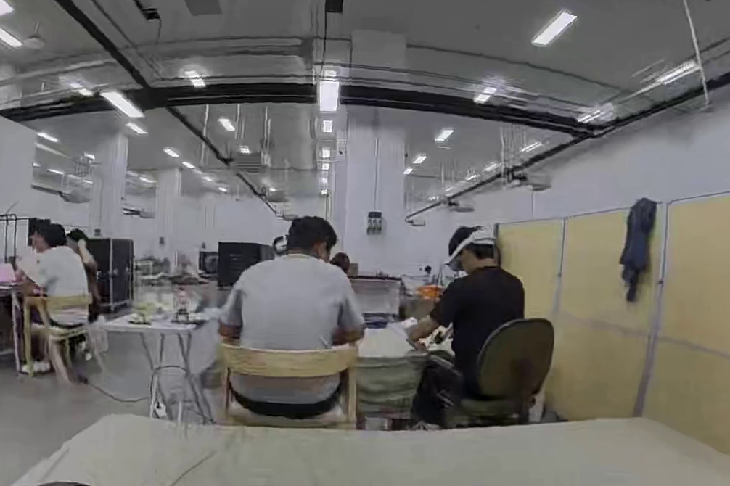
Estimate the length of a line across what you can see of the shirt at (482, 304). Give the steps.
True size ≈ 44.8 cm
Edges: (452, 347), (507, 272)
Size in the image = √((507 − 452)² + (347 − 272)²) = 93 px
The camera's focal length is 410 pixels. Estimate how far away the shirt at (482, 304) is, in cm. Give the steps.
Depth = focal length × true size ÷ size in the image = 410 × 44.8 ÷ 93 = 197.5 cm
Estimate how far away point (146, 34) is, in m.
6.237
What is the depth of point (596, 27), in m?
5.130
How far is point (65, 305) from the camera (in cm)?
276.8
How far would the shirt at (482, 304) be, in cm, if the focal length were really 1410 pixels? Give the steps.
Depth = focal length × true size ÷ size in the image = 1410 × 44.8 ÷ 93 = 679.2 cm
